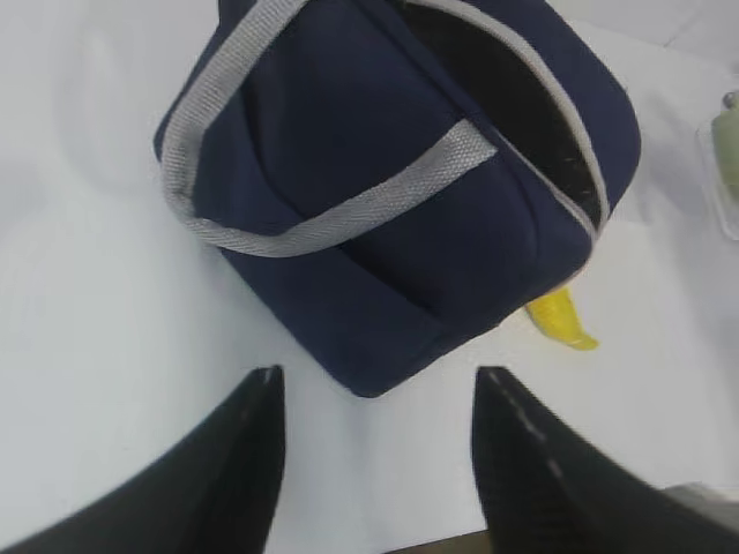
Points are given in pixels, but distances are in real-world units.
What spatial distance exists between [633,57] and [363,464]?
0.70 m

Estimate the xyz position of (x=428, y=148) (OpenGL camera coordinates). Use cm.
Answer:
(2.4, 4.5, -23.2)

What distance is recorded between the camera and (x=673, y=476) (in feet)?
1.56

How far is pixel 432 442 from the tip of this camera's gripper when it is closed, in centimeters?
28.2

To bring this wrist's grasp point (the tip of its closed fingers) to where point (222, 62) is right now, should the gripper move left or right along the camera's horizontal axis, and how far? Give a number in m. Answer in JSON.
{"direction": "left", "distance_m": 0.064}

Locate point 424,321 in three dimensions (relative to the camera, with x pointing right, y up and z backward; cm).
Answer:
(2.8, -3.2, -28.5)

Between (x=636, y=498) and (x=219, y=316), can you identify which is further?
(x=219, y=316)

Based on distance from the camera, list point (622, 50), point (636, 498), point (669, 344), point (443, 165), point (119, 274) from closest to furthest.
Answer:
1. point (636, 498)
2. point (443, 165)
3. point (119, 274)
4. point (669, 344)
5. point (622, 50)

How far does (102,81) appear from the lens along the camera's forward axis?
1.250 feet

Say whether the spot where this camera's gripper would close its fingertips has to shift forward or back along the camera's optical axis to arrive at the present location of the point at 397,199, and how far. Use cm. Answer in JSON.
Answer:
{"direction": "forward", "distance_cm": 12.2}

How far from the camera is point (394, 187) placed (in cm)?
24.3

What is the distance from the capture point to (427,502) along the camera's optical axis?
36.4 cm

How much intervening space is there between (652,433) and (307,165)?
0.40 metres

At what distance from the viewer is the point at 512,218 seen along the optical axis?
9.21 inches

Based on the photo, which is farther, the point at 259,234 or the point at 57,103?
the point at 57,103

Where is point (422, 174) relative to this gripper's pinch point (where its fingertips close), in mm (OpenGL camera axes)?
(20, 67, -116)

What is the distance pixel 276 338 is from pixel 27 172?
0.17m

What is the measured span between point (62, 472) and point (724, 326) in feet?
2.04

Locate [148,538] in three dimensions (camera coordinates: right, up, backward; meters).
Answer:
(-0.024, -0.031, -0.063)

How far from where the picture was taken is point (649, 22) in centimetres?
74.1

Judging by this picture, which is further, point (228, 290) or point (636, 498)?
point (228, 290)

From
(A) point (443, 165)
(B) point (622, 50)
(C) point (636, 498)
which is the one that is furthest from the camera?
(B) point (622, 50)

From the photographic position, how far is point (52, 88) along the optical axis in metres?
0.36

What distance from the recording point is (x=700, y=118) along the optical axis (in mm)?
810

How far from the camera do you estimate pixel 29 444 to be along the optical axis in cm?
27.6

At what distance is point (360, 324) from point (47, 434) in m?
0.17

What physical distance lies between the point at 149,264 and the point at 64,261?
4.5 centimetres
